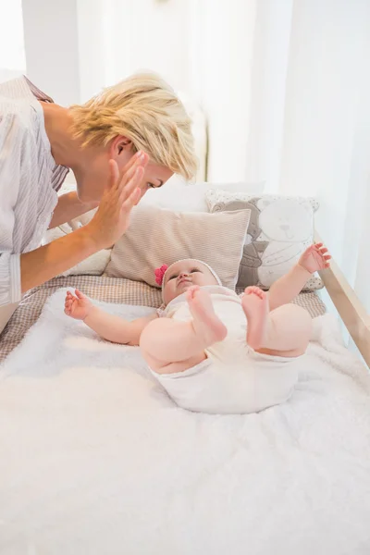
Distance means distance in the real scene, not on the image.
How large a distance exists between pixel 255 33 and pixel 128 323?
4.74ft

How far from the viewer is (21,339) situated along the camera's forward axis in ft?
4.64

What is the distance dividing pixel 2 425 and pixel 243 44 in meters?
1.92

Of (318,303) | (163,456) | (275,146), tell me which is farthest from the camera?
(275,146)

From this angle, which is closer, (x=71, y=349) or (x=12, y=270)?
(x=12, y=270)

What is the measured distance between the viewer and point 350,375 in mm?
1280

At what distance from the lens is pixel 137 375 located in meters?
1.26

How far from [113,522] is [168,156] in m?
0.70

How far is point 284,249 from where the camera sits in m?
1.80

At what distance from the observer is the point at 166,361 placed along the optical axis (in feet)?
3.61

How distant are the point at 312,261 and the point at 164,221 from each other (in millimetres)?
570

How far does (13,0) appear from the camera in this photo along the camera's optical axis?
257 cm

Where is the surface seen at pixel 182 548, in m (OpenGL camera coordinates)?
(0.00, -0.37, -0.76)

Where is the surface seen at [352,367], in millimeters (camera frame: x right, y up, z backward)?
(389, -209, -1289)

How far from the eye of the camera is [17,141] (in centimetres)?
111

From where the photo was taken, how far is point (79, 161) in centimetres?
121

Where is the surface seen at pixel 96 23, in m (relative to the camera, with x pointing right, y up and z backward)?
(-0.42, 1.20, -2.62)

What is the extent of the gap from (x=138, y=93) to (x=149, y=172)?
0.16 m

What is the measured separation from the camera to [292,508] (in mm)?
838

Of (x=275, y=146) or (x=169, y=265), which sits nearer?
(x=169, y=265)

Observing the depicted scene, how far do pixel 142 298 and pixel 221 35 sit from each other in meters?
1.48

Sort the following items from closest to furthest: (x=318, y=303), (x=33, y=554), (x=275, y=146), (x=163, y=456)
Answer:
(x=33, y=554), (x=163, y=456), (x=318, y=303), (x=275, y=146)

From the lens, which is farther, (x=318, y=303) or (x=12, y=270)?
(x=318, y=303)
